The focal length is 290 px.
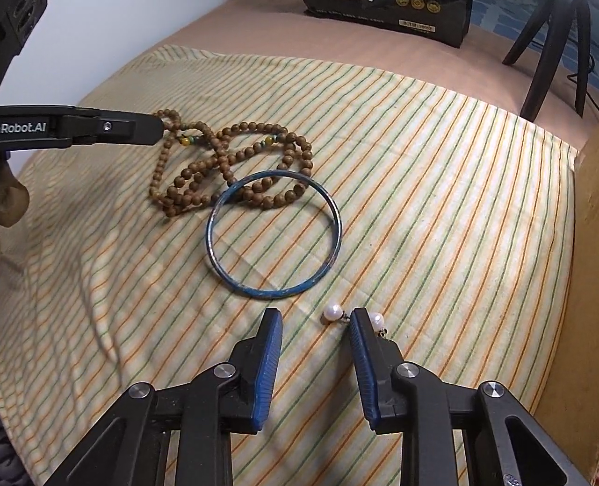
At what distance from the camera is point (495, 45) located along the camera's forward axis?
25.6cm

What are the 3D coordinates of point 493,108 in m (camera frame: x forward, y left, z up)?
(0.180, -0.159, 0.113)

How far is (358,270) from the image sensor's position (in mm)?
134

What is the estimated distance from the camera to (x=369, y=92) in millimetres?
201

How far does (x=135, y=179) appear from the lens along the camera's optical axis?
191 millimetres

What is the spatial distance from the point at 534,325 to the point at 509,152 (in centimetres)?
12.2

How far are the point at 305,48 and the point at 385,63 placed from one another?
91mm

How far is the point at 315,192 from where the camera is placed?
0.523 feet

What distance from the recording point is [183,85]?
249mm

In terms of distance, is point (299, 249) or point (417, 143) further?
point (417, 143)

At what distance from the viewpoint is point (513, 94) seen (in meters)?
0.20

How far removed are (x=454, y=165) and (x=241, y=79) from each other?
0.20 metres

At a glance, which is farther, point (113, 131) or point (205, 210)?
point (205, 210)

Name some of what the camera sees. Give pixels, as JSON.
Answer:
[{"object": "thin blue metal bangle", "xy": [227, 207]}]

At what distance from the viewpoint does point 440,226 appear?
13.8 centimetres

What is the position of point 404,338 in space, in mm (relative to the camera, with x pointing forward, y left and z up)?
(115, -46, -42)

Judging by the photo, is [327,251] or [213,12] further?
[213,12]

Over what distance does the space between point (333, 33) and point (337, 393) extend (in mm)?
359
